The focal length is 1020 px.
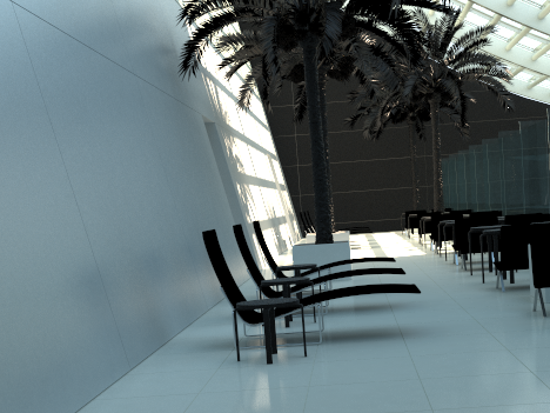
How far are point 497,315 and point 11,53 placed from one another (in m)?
5.65

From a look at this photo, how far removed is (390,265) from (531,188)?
3.16m

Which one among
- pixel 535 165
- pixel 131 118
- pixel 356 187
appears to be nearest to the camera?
pixel 131 118

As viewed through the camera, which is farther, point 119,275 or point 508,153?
point 508,153

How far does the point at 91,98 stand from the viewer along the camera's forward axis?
429 inches

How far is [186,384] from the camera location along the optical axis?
800 cm

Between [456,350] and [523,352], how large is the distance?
632 mm

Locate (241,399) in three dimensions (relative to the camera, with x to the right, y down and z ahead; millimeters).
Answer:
(-238, 1364, 7164)

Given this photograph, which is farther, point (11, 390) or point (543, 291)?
point (543, 291)

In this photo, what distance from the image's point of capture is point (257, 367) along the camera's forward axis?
857 cm

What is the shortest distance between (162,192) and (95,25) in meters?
2.23

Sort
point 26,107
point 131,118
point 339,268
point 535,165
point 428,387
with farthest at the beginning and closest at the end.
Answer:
point 535,165 → point 339,268 → point 131,118 → point 26,107 → point 428,387

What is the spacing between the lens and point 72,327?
7.69m

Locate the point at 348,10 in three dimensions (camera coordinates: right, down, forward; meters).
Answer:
(1.26, -3.30, 17.97)

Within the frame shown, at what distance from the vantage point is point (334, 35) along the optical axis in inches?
649

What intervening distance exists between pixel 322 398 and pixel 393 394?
487 mm

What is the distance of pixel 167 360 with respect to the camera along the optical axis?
371 inches

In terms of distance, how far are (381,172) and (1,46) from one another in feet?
115

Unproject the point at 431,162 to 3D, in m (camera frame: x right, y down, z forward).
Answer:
(6.47, -1.74, 42.51)

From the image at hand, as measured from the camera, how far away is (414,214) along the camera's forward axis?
33814 millimetres

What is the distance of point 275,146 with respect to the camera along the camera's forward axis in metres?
43.0

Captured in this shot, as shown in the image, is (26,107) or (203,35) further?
(203,35)

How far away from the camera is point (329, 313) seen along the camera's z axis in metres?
12.4
